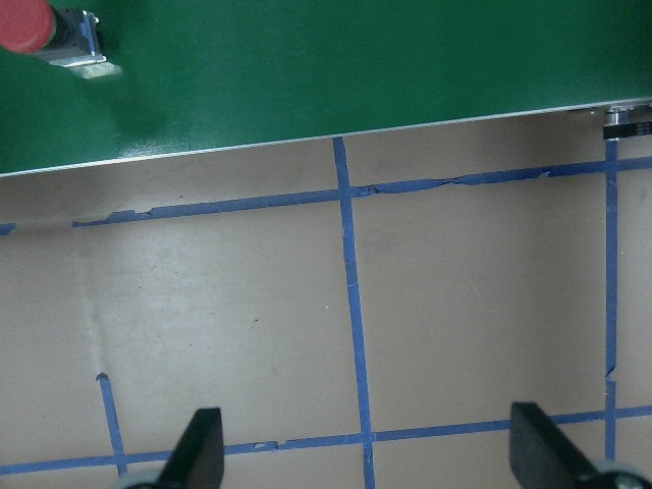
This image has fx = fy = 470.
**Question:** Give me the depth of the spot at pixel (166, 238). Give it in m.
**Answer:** 0.430 meters.

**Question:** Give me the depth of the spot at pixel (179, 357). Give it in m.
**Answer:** 0.451 meters.

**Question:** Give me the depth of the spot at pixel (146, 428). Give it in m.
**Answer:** 0.464 meters.

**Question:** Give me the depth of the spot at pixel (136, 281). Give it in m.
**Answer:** 0.438 meters.

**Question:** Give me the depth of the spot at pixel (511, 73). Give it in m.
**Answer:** 0.334 meters.

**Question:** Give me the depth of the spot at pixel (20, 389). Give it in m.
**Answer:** 0.457 meters.

